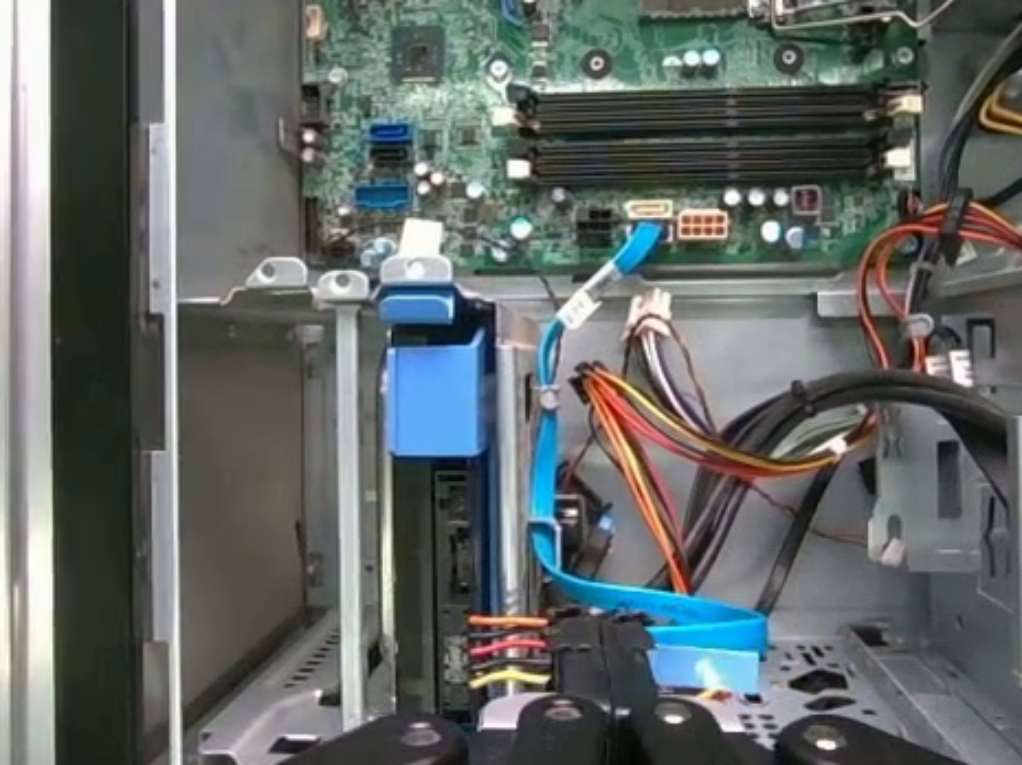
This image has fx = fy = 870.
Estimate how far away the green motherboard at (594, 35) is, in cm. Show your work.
Real size: about 23.9 cm
Opposite edges: (304, 35), (915, 35)
Size in pixels = 915 - 304 = 611 px
Depth = focal length * real size / size in pixels = 870 * 23.9 / 611 = 34.0 cm
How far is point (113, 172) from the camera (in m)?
0.20
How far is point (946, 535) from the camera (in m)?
0.29
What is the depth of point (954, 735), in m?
0.25
